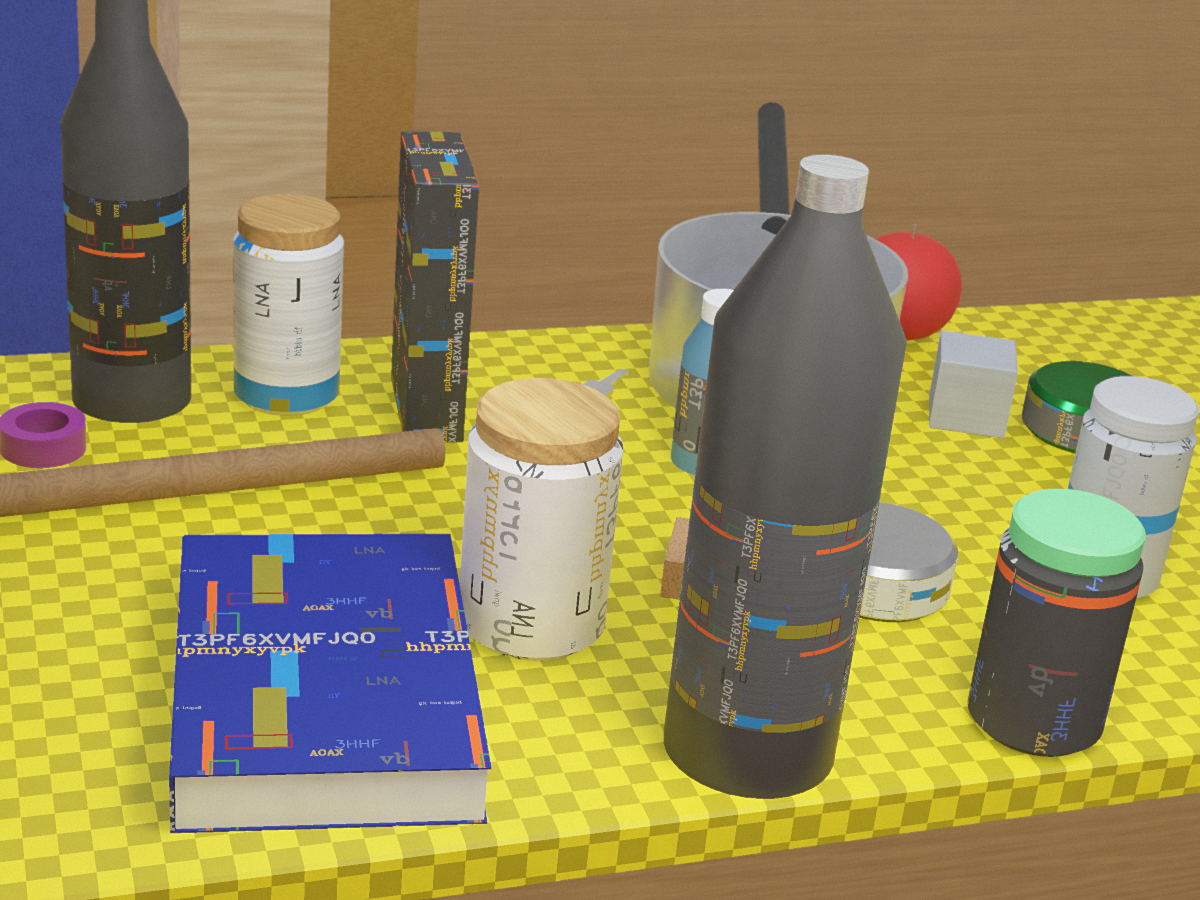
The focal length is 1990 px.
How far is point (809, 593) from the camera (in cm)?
92.1
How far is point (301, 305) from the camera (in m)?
1.249
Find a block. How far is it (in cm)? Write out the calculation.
Pixel: (973, 384)
Edges: (966, 432), (980, 336)
Size in the image = sqrt((980 - 966)**2 + (432 - 336)**2) = 97 px
Real size ~ 6.8 cm
Depth = focal length * real size / size in the image = 1990 * 6.8 / 97 = 139.5 cm
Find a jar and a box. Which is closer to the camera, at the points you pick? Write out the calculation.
Jar: at (1056, 622), depth ~ 98.4 cm
Box: at (433, 282), depth ~ 122.1 cm
Comparison: 98.4 < 122.1
Closer: jar
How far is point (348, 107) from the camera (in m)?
3.580
